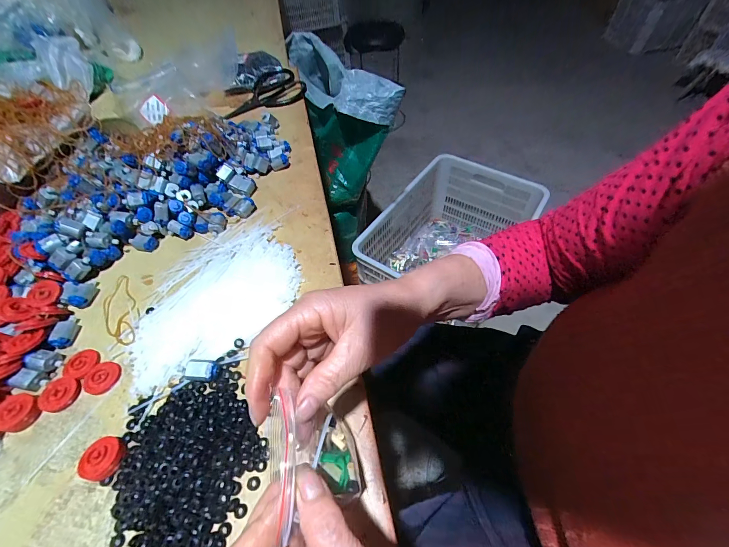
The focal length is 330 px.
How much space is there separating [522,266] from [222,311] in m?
0.321

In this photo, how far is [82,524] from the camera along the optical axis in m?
0.259

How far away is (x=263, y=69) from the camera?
0.670m

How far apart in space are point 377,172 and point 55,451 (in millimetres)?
1493

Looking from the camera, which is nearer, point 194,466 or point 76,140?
point 194,466

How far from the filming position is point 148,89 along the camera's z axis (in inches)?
25.60

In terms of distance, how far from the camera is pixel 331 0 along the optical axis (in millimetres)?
2144

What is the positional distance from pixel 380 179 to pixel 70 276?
1.403 metres

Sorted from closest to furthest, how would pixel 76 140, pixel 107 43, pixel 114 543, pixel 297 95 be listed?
pixel 114 543
pixel 76 140
pixel 297 95
pixel 107 43

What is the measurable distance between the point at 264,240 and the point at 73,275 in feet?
0.742

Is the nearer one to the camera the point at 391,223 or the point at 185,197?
the point at 185,197

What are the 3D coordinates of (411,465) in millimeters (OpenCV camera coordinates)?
(132, 531, 901)

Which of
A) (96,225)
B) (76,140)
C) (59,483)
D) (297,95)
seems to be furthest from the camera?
(297,95)

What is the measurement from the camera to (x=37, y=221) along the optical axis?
0.438 meters

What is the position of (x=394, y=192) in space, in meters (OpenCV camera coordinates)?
(0.162, -0.437, 1.760)

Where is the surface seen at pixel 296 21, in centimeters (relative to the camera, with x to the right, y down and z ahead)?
(-47.4, -175.7, 228.7)

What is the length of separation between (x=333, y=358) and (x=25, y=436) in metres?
0.318

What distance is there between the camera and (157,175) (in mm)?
446

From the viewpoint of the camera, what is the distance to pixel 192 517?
25.0 centimetres

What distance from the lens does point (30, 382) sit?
32.1 centimetres

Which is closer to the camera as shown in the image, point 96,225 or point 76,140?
point 96,225

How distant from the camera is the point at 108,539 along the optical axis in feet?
0.826

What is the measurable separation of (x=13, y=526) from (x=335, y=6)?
2.736 meters
